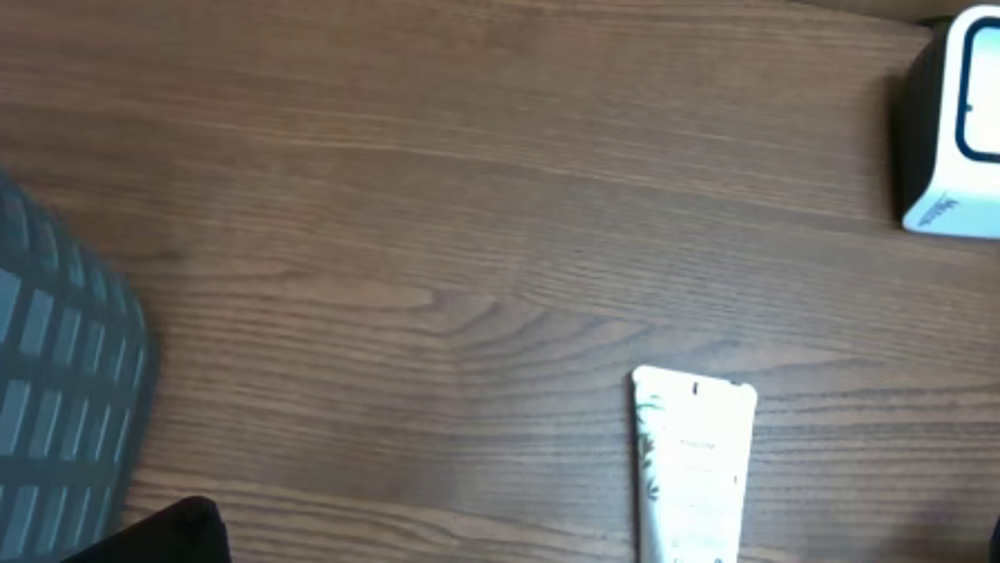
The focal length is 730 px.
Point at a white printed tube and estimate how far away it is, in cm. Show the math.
Pixel: (690, 407)
Edges: (641, 525), (739, 525)
Size in the image = 739 − 641 = 98 px
True size ≈ 5.3 cm
Distance from the camera = focal length × true size / size in the image = 730 × 5.3 / 98 = 39.5 cm
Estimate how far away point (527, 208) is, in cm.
45.7
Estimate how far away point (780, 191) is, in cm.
47.9
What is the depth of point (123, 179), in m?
0.436
